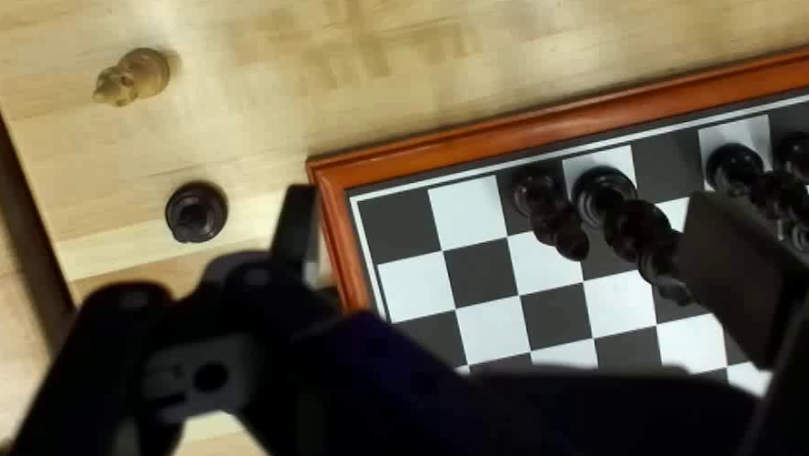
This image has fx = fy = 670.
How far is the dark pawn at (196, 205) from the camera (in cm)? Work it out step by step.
Actual span: about 3.8 cm
Edge pixels: (196, 180), (196, 243)
Span in the image = 243 - 180 = 63 px
Depth = focal length * actual span / span in the image = 670 * 3.8 / 63 = 40.4 cm
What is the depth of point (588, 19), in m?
0.387
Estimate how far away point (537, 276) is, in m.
0.408
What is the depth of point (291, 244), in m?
0.129
